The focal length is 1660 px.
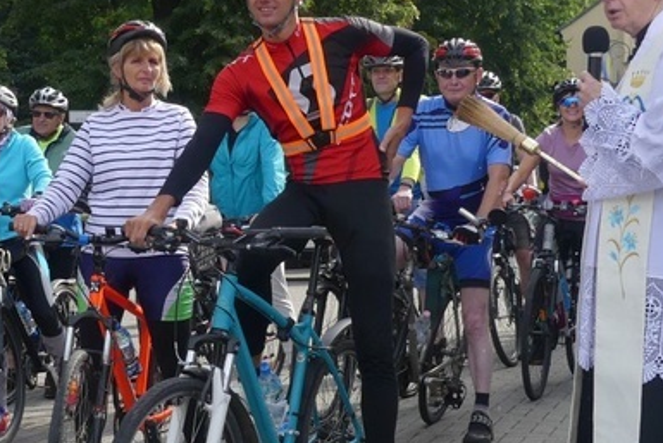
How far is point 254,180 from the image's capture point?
901 cm

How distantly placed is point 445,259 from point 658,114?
13.0ft

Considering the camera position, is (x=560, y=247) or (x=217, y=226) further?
(x=560, y=247)

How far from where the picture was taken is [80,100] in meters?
30.8

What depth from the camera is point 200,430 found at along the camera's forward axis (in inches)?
212

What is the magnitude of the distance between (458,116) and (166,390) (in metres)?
1.68

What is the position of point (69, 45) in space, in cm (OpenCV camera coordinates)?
(-523, -351, 3297)

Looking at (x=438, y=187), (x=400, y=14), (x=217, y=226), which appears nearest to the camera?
(x=217, y=226)

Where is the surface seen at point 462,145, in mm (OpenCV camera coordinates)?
(724, -421, 9261)

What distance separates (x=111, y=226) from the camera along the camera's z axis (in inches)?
259

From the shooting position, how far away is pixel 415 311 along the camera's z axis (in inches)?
348

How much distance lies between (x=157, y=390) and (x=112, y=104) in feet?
7.89

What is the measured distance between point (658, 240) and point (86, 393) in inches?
90.8

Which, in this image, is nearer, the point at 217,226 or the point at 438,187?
the point at 217,226

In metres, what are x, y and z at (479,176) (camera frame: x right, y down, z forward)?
(0.82, -0.25, 9.25)

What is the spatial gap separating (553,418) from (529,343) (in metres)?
0.77

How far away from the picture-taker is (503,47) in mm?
41032

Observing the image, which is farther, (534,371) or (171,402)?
(534,371)

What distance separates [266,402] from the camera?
5836 millimetres

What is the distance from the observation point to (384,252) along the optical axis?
621 cm

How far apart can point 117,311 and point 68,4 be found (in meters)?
24.7

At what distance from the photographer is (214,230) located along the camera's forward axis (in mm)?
6068

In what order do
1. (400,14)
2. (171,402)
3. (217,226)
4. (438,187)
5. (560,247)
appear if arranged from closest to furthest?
1. (171,402)
2. (217,226)
3. (438,187)
4. (560,247)
5. (400,14)
